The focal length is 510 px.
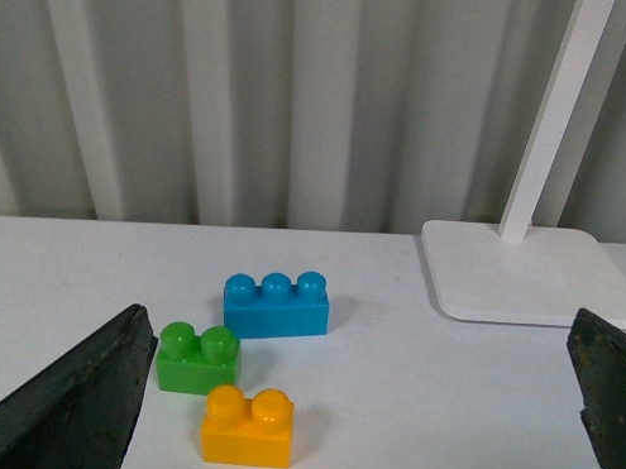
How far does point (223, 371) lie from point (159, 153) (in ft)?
1.211

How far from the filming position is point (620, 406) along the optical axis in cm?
8.4

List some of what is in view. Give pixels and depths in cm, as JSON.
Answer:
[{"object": "yellow block", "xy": [247, 429], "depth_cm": 35.0}]

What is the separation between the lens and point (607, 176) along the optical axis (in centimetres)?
65.9

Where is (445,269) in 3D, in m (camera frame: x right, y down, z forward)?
(0.148, 0.040, 0.567)

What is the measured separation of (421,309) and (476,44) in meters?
0.300

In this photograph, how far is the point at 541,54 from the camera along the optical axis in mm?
596

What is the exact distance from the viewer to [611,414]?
0.283ft

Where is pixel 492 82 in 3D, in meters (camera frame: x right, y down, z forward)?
(0.209, -0.177, 0.586)

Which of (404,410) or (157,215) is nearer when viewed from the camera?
(404,410)

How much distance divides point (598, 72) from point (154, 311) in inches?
21.36

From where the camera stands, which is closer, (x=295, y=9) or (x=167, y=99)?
(x=295, y=9)

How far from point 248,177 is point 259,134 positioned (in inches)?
2.39

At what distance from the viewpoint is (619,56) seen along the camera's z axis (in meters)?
0.549

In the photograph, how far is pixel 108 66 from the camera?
0.578 m

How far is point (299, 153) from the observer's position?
25.00 inches

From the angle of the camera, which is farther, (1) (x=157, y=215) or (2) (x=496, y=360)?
(1) (x=157, y=215)

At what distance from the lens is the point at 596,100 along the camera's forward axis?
574 millimetres
